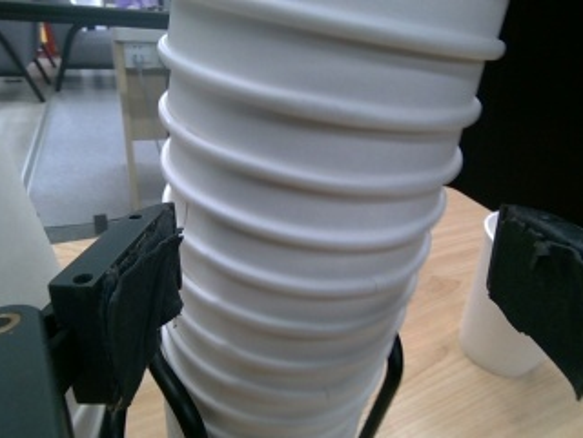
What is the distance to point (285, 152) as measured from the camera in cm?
8.3

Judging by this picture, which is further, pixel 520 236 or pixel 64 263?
pixel 64 263

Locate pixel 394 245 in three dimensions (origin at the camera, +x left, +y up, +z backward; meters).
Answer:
(-0.025, -0.007, -0.097)

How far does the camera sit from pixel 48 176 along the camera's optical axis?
188.1 centimetres

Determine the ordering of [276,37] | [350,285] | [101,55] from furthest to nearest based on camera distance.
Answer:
[101,55]
[350,285]
[276,37]

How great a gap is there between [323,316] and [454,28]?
0.07 meters

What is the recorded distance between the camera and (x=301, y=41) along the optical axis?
0.07 m

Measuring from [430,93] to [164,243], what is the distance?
66 millimetres

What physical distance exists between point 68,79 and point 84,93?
19.98 inches

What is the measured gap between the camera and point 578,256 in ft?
0.24

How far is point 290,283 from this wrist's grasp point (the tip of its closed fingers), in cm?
2.1

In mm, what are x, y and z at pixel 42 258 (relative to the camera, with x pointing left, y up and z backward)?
(61, -10, -96)

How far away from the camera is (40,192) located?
1.74 meters

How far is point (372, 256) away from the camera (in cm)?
9.9

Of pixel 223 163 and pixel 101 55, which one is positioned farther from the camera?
pixel 101 55

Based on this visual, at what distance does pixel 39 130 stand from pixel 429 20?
279.2cm

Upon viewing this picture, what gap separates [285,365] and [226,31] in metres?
0.09

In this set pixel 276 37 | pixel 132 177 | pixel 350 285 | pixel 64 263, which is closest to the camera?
pixel 276 37

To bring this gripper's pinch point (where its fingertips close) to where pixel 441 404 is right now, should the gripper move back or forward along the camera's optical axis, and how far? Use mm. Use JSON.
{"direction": "forward", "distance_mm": 169}

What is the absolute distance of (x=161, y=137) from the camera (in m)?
1.52

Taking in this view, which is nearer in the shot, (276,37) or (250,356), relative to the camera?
(276,37)

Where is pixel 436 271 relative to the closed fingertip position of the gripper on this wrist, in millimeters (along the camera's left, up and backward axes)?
(-143, -49, -307)

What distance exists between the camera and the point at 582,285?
0.240 ft

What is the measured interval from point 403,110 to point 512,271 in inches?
1.83

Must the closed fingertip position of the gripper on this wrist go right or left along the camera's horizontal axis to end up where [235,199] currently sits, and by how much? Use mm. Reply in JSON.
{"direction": "left", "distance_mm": 24}

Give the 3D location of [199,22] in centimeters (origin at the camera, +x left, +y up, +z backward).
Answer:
(1.9, 4.1, -8.2)

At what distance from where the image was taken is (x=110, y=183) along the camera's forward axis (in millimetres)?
1876
